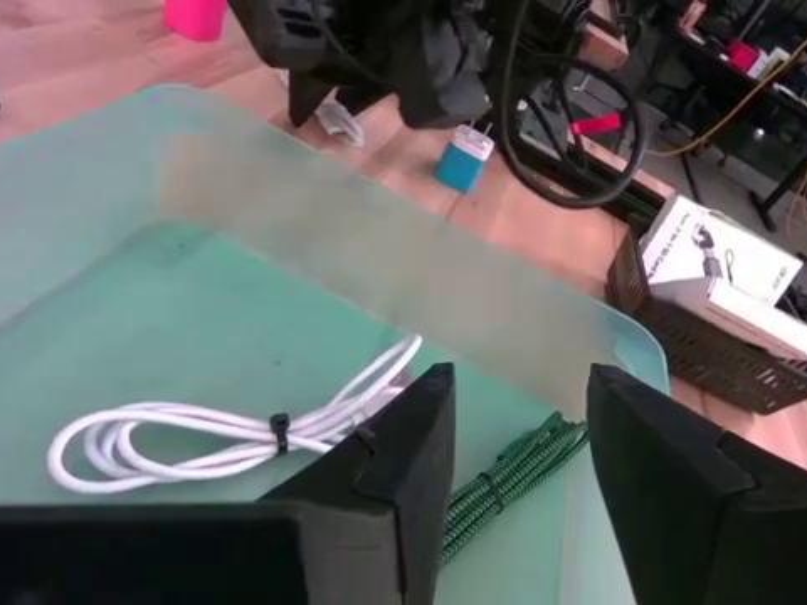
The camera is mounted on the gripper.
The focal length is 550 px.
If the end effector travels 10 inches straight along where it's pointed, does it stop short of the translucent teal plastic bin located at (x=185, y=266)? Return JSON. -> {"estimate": false}
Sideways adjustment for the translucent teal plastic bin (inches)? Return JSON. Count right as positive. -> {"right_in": -5.8}
